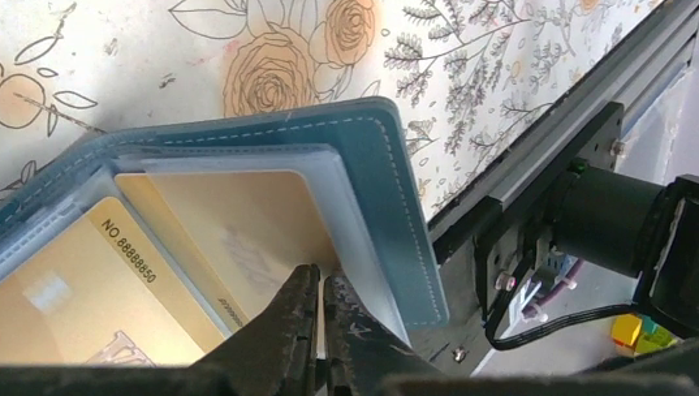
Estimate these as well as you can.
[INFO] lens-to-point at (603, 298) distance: 606 mm
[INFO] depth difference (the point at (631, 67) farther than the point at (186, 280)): 279 mm
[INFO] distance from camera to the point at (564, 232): 378 mm
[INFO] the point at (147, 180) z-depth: 145 mm
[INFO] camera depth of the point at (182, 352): 176 mm
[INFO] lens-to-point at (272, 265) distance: 159 mm
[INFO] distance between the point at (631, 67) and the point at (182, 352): 415 mm
